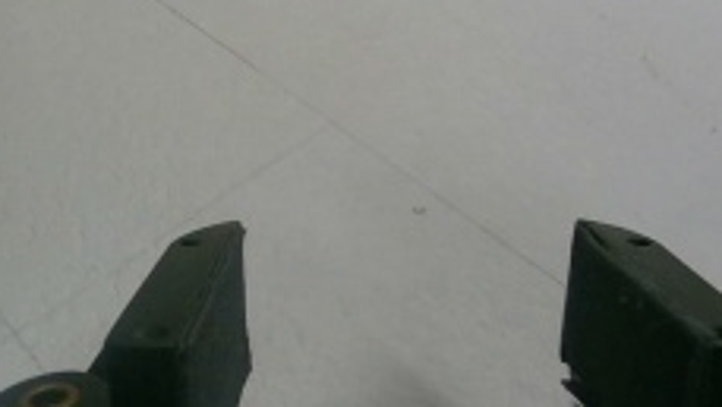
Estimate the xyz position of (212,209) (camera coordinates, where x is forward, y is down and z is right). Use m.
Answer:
(0.164, 0.002, -0.036)

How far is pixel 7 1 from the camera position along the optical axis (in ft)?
0.707

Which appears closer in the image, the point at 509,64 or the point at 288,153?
the point at 288,153

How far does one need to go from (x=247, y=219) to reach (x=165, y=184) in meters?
0.024

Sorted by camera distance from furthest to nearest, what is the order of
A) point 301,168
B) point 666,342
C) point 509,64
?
point 509,64 > point 301,168 > point 666,342

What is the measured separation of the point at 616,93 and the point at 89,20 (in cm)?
15.8

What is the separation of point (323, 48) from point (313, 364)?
0.103 meters

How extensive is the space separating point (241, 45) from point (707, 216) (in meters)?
0.136

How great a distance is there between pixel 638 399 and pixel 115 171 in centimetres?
13.3

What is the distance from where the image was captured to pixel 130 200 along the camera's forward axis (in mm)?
164

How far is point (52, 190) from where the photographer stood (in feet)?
0.542

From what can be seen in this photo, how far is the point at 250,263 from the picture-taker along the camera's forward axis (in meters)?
0.154

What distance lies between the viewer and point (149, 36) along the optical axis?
8.13 inches

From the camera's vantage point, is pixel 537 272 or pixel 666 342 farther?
pixel 537 272

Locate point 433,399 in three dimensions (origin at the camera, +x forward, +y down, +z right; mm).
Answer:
(135, 39, 14)

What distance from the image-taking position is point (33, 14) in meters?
0.211

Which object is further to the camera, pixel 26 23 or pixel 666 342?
pixel 26 23

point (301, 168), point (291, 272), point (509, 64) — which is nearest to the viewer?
point (291, 272)

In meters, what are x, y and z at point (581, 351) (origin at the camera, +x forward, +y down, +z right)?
(0.096, 0.021, 0.031)

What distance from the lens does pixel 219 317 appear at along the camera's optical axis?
0.082 metres

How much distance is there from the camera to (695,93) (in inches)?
7.91

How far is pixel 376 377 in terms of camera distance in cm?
13.8

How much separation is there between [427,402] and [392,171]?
0.062m
